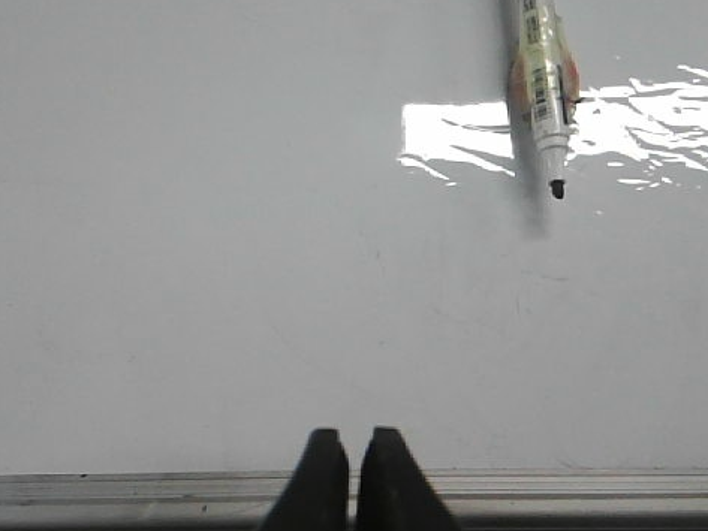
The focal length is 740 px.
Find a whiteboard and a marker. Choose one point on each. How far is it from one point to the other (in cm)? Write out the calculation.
Whiteboard: at (211, 208), depth ≈ 32.5 cm
Marker: at (544, 84), depth ≈ 31.5 cm
Difference in the image plane ≈ 15.2 cm
Depth difference = 32.5 - 31.5 = 1.0 cm
Distance = √(difference in the image plane² + depth difference²) = √(15.2² + 1.0²) = 15.2 cm
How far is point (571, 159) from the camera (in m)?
0.33
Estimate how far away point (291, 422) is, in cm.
29.7
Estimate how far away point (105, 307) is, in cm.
31.2
